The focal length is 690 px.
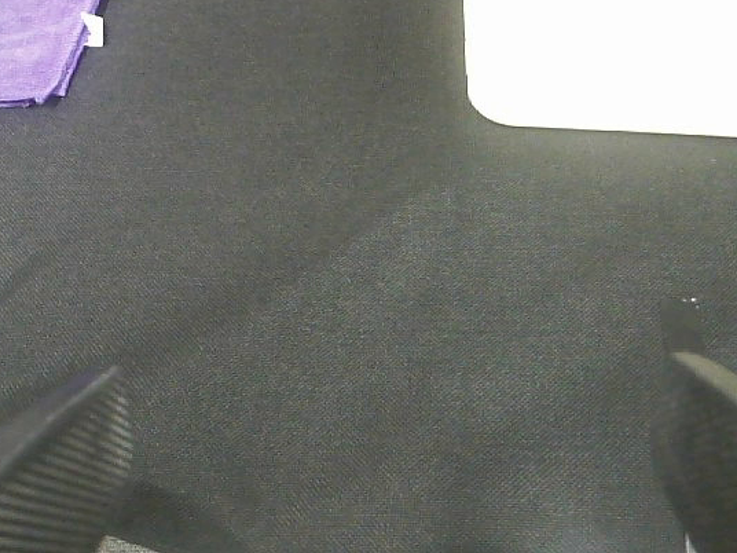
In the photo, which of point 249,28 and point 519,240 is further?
point 249,28

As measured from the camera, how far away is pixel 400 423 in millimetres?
344

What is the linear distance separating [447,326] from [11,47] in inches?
14.63

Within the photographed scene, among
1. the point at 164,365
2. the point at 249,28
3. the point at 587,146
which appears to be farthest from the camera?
the point at 249,28

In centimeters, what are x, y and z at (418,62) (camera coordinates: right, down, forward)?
(3.5, -15.0, 47.2)

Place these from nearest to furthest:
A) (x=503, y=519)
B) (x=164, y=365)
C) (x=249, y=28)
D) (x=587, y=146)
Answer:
(x=503, y=519), (x=164, y=365), (x=587, y=146), (x=249, y=28)

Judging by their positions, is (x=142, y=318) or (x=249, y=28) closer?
(x=142, y=318)

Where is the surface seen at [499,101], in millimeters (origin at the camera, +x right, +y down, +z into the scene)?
(81, -108, 416)

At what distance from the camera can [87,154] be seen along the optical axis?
44.3cm

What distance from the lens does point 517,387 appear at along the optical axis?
0.350 metres

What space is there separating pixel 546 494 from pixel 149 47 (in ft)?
1.297

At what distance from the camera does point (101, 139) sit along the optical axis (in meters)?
0.450

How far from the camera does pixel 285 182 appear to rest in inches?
16.70

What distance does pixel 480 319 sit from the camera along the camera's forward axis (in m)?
0.370

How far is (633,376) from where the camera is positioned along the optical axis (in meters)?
0.350

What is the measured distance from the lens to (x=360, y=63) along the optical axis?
475mm

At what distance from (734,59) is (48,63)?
0.439 m

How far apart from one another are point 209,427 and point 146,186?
0.163 meters

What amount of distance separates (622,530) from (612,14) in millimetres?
250

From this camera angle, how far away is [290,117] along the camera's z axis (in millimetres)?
451

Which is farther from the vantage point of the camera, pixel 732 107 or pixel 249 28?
pixel 249 28

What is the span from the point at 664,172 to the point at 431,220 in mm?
147

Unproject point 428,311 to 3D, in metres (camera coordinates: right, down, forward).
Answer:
(0.032, 0.019, 0.374)
